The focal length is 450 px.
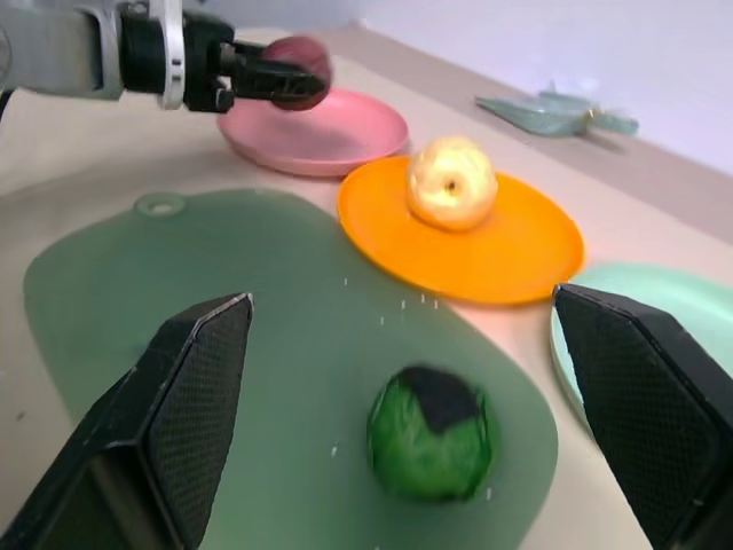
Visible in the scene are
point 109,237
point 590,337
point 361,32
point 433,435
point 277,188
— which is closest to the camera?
point 590,337

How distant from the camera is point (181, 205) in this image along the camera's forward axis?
1.126ft

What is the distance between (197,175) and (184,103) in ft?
0.30

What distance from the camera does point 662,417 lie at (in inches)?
2.61

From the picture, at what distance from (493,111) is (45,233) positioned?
0.53 metres

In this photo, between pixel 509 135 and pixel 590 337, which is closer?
pixel 590 337

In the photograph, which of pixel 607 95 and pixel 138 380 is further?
pixel 607 95

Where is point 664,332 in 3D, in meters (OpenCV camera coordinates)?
(0.047, 0.009, 0.070)

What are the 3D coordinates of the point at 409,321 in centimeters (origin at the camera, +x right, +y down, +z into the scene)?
(2.9, 3.0, 28.3)

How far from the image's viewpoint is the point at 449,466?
0.540 ft

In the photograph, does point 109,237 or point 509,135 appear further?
point 509,135

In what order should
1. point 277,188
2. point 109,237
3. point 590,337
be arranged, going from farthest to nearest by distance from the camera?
point 277,188
point 109,237
point 590,337

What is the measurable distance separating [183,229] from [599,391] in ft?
0.98

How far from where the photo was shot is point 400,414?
0.17 meters

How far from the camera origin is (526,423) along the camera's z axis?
236 millimetres

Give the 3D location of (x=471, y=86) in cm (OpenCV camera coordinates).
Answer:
(16.5, -28.2, 68.4)

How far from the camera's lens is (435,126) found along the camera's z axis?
54.5cm

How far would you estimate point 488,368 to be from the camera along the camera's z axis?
261 millimetres

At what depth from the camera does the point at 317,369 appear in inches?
9.65

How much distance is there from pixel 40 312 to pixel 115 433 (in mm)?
248

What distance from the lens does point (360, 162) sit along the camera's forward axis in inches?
15.81

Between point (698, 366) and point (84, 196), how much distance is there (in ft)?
1.26

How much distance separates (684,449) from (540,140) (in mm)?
559
